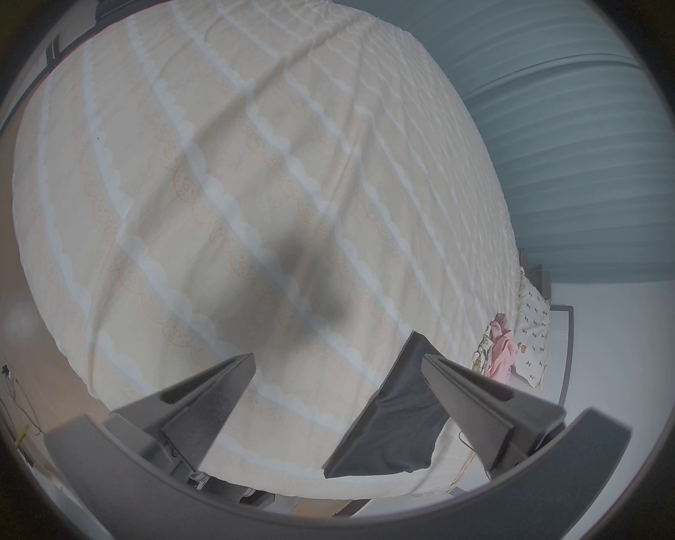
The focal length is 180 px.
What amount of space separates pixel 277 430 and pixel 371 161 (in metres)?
0.325

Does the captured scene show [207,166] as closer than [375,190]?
Yes

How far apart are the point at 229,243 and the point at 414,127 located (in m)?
0.377

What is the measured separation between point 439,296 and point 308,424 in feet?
0.893

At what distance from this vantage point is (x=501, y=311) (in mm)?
577

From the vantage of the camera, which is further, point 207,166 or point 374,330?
point 374,330

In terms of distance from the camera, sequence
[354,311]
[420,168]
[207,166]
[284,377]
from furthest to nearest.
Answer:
[420,168], [354,311], [284,377], [207,166]

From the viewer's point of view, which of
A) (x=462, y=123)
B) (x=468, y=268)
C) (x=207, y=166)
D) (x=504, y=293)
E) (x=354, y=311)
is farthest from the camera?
(x=504, y=293)

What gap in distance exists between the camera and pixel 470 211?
397mm

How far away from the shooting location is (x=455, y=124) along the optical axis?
42.9 cm

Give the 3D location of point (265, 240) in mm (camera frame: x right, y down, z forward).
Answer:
(-59, -24, 146)

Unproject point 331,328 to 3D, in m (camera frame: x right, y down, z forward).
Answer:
(-0.005, 0.058, 0.178)

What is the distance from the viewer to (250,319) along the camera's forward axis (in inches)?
5.41

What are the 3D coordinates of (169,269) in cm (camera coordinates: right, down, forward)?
(-12.2, 0.0, 10.5)

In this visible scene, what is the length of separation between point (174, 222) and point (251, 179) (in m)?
0.071

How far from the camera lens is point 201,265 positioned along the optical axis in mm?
118

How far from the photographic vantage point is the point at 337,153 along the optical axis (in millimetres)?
184

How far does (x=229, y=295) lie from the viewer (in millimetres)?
129

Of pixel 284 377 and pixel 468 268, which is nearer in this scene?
pixel 284 377

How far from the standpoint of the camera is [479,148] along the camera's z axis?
57.2 centimetres

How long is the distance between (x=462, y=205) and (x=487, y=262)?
228mm

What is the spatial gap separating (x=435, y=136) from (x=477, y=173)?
1.017 feet

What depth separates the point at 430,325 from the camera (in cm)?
27.4
